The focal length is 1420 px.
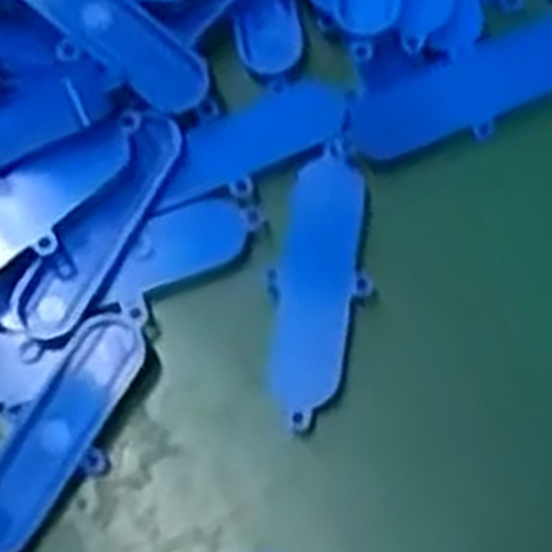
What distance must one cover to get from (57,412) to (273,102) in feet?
0.258

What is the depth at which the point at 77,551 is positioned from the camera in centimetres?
28.2

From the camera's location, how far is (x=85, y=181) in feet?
0.956

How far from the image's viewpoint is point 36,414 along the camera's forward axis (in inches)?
11.35

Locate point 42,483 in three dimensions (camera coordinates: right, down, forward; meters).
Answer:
(-0.046, 0.041, 0.284)

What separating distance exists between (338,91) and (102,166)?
52mm

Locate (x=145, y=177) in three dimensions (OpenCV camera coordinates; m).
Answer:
(-0.027, -0.020, 0.298)

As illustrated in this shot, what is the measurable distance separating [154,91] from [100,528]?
8.9 centimetres

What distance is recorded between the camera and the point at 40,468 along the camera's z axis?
0.931 ft

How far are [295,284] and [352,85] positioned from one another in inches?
1.75

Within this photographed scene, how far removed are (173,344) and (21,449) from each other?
0.122ft

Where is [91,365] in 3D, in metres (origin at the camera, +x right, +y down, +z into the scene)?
(-0.037, 0.018, 0.289)

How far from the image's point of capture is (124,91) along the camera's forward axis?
29.3cm

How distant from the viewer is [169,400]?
0.957 feet

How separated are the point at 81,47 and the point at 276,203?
51 mm

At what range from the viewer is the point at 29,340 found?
28.9 centimetres

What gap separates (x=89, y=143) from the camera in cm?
29.1

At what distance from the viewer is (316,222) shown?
0.966 ft
